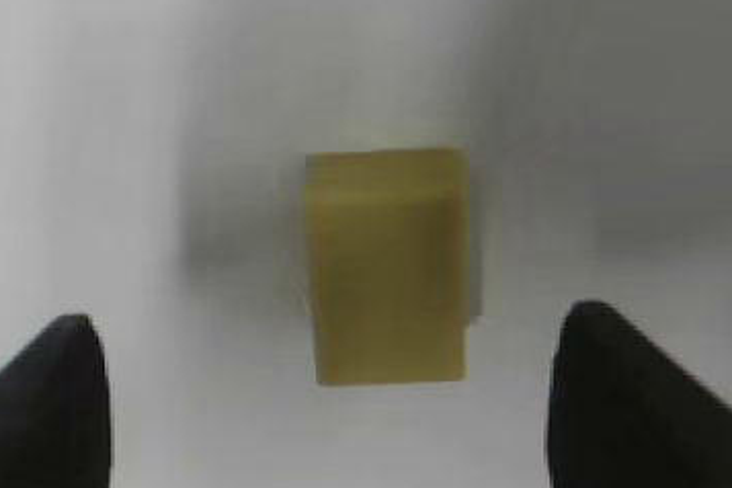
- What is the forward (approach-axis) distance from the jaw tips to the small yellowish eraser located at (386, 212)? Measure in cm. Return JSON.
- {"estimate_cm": 1.3}
